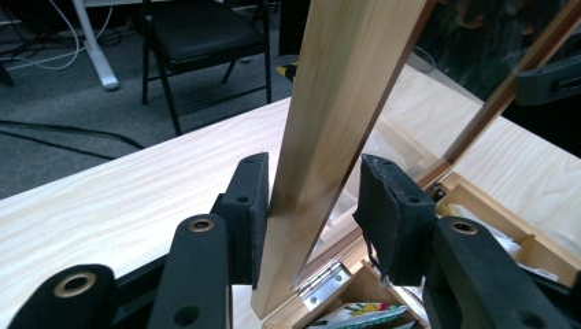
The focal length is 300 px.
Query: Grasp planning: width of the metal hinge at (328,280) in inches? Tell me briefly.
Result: The width of the metal hinge at (328,280) is 0.6 inches.
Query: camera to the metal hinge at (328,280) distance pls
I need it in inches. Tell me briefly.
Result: From the lens, the metal hinge at (328,280) is about 7.8 inches away.
